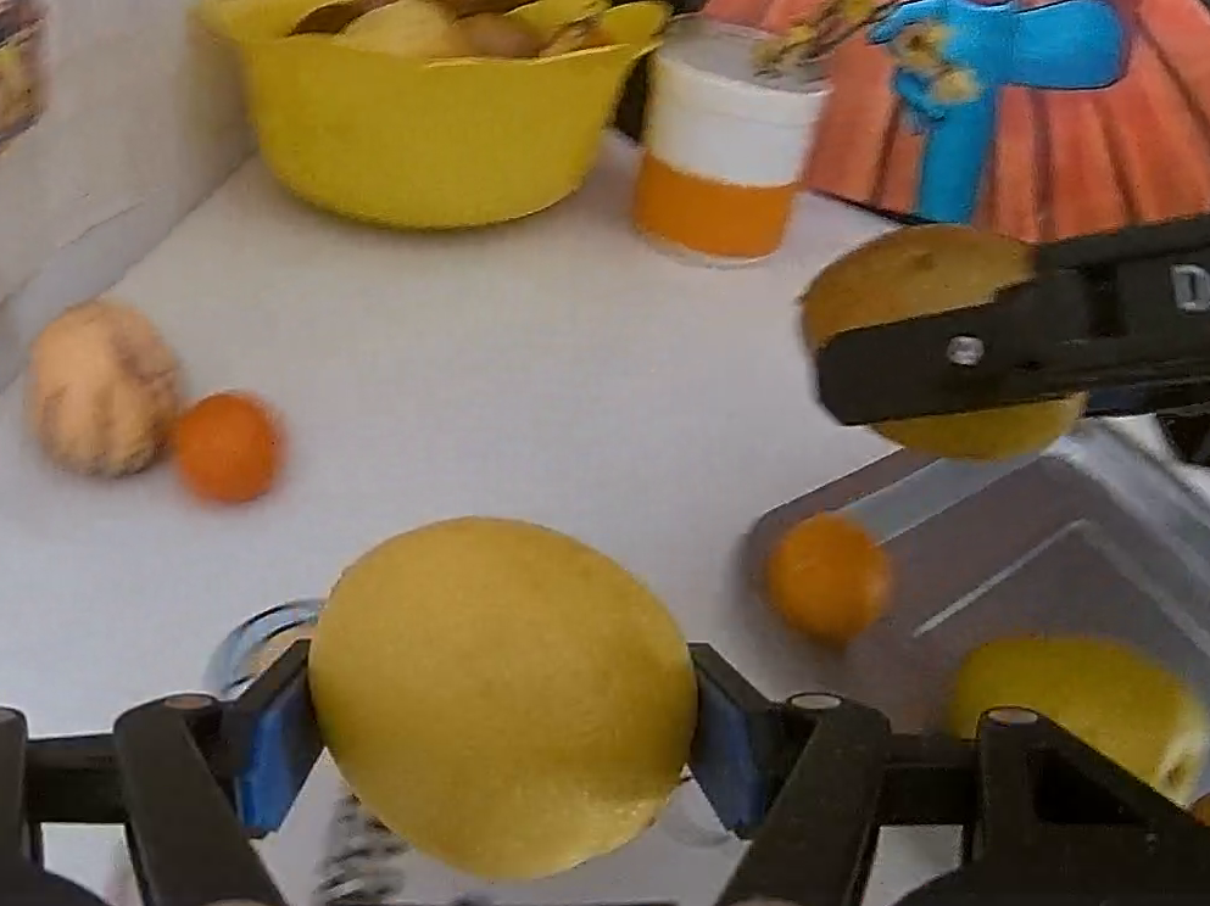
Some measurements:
Q1. In a mirror-image copy of the picture, is the lemon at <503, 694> farther right than the small orange at <226, 436>?
A1. no

Q2. If the only one of the lemon and the small orange at <226, 436> left unmoved is the one nearest the lens, is the lemon left unmoved?
A2. yes

Q3. Trimming the image from the top edge downward, which of the lemon or the small orange at <226, 436> stays visible longer?
A3. the lemon

Q4. If a ripple spread out evenly in all directions from the camera, which object would it pass first, the small orange at <226, 436> or the lemon?
A4. the lemon

Q5. Treated as a south-up map, would the lemon lie to the south of the small orange at <226, 436>?
A5. no

Q6. Starting at the small orange at <226, 436> in the picture, which direction, right or left, leads horizontally to the lemon?
A6. right

